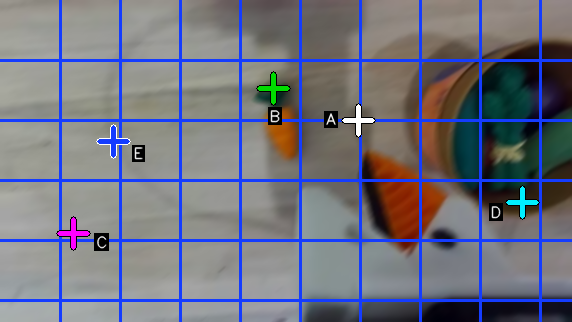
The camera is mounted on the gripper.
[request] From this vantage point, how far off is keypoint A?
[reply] 353 millimetres.
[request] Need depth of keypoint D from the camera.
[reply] 287 millimetres.
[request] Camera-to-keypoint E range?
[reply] 350 millimetres.
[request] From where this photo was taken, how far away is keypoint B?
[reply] 344 millimetres.
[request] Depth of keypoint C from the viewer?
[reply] 364 millimetres.
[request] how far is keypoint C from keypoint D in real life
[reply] 454 millimetres.
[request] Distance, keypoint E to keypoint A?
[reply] 266 millimetres.
